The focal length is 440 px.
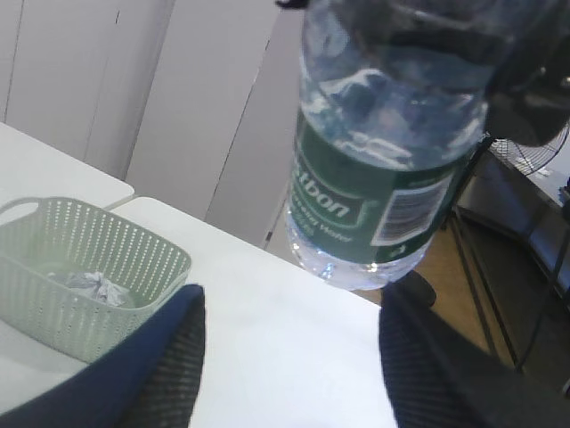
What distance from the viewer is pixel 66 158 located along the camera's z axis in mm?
852

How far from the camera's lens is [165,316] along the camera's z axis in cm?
9.7

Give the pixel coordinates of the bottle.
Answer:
(383, 160)

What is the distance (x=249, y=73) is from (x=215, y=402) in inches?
56.34

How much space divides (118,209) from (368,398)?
0.50 metres

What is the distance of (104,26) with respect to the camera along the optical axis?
1408mm

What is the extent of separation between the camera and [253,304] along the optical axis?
0.66 metres

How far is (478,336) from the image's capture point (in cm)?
224.7

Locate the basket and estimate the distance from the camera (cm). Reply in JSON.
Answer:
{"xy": [53, 259], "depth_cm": 57.1}

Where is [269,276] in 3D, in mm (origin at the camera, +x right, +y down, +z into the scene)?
(-27, 131, 739)

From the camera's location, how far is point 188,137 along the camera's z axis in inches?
72.31

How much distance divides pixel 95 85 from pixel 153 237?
1.14 metres

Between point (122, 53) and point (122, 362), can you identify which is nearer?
point (122, 362)

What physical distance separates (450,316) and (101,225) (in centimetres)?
216.2

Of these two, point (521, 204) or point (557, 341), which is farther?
point (521, 204)

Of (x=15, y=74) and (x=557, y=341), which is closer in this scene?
(x=15, y=74)

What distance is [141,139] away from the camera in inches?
72.95

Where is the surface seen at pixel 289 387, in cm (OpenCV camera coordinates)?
(0.6, 22.9, 53.7)

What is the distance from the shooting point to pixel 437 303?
240.5 cm
